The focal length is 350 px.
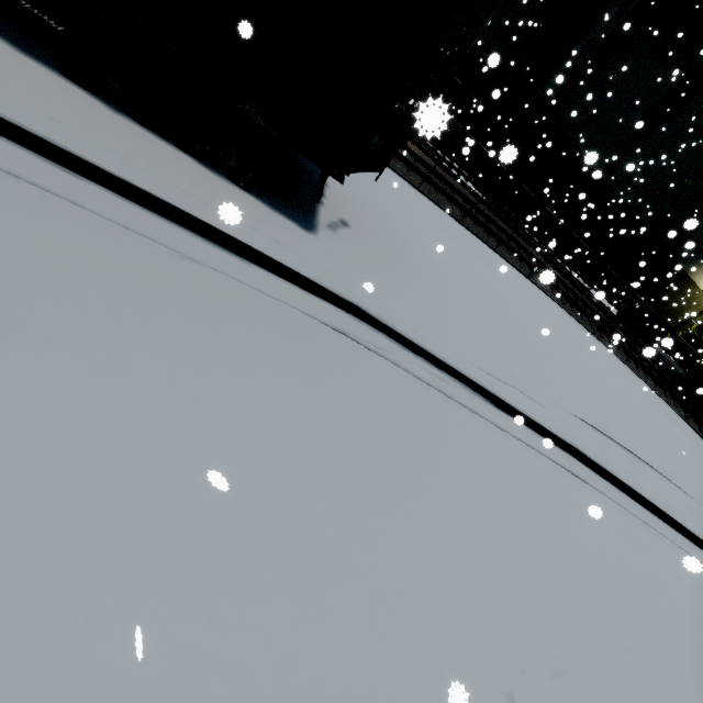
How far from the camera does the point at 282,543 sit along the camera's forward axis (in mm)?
2596

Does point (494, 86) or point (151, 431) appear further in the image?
point (494, 86)

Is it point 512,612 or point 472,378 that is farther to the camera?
point 472,378

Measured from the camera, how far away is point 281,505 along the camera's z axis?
2.76 m

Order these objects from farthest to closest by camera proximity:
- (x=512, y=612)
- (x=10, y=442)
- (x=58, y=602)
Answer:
(x=512, y=612)
(x=10, y=442)
(x=58, y=602)

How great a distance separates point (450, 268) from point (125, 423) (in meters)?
7.34

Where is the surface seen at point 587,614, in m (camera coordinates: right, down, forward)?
(2.75, 3.07, 4.11)

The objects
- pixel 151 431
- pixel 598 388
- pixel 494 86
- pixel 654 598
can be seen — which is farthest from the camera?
pixel 494 86

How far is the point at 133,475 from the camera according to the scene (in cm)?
230

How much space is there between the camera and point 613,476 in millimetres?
6562

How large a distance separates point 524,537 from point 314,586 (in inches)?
117

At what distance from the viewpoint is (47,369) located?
238cm

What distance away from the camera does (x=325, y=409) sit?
3.63 meters

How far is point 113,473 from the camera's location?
2238 millimetres

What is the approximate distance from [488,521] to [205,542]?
317cm

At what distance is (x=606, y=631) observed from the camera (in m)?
4.14

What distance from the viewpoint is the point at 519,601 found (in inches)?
142

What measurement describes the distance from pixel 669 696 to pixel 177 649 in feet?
18.6

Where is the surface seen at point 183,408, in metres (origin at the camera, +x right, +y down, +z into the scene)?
(-1.32, 0.45, 2.78)

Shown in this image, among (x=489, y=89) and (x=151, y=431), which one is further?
(x=489, y=89)

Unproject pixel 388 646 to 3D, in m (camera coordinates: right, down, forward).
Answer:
(0.27, 2.17, 2.58)

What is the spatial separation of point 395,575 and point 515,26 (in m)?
26.1

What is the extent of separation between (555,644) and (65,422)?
481 cm
